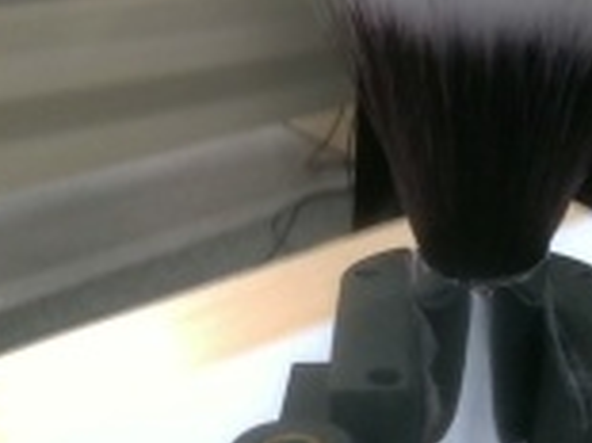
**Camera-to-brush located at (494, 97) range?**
7.3 centimeters or so.

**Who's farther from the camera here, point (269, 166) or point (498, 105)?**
Point (269, 166) lies farther out.

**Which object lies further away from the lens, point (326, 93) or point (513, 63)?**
point (326, 93)

